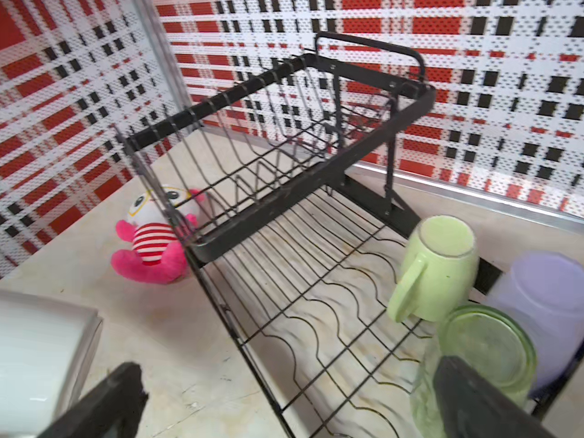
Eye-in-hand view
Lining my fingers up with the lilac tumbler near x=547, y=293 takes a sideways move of 20.9 cm right.
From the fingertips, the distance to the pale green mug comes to 27.2 cm.
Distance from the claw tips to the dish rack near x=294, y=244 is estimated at 41.1 cm.
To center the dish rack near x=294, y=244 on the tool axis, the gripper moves 0.9 cm right and 18.2 cm down.
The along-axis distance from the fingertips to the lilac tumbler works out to 13.2 cm.
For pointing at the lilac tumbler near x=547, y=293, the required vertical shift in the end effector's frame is down.
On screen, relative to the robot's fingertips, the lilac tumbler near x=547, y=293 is higher.
